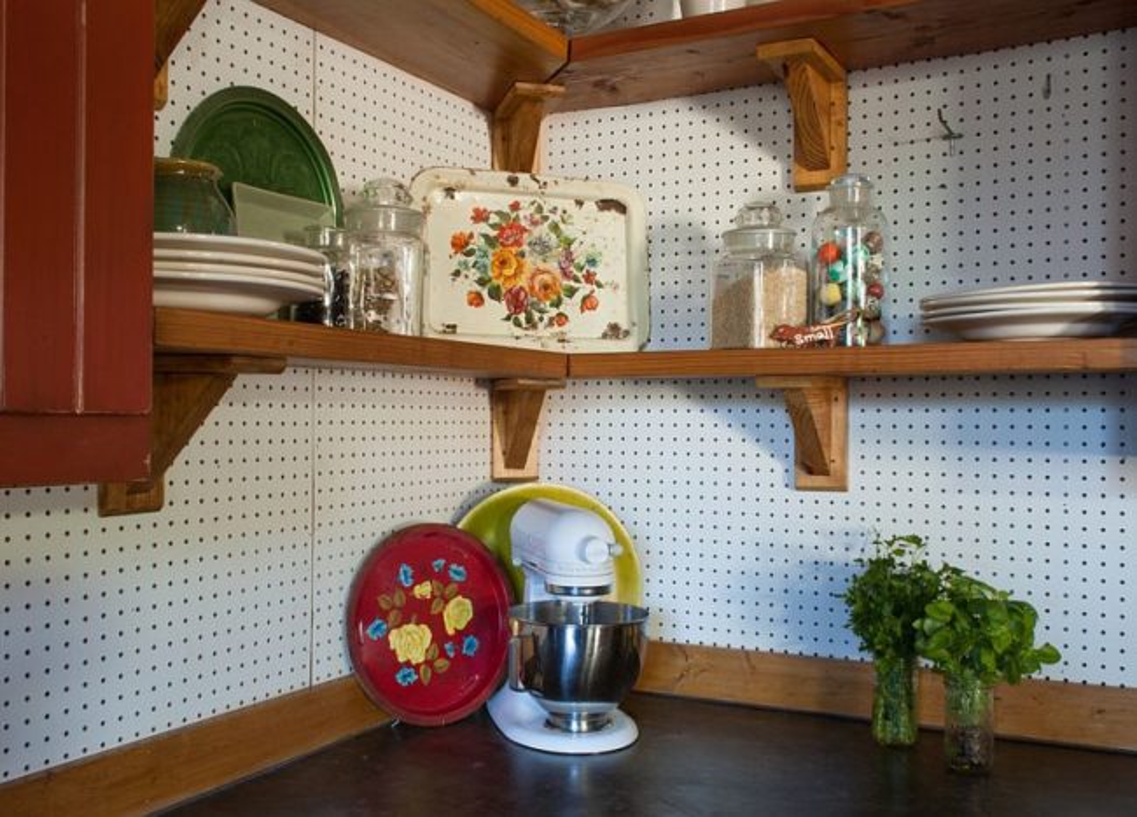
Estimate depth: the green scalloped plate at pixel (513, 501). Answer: 2.63 metres.
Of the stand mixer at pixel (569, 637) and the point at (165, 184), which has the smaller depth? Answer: The point at (165, 184).
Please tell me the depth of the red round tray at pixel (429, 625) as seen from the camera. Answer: 2.45 metres.
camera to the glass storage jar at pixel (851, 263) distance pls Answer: 2.38 metres.
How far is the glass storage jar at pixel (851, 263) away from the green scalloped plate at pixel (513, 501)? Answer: 0.64 metres.
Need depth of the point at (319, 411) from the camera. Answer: 2.36 metres.
